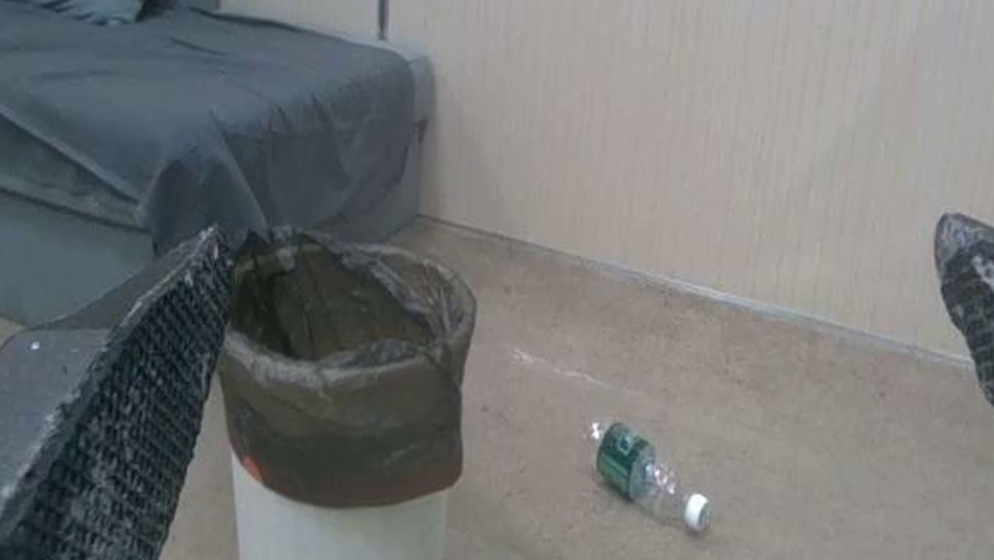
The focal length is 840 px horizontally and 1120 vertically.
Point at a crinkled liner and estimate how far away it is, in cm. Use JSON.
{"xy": [309, 411], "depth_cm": 67.7}
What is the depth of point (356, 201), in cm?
155.7
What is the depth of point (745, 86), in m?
1.567
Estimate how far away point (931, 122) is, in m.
1.457
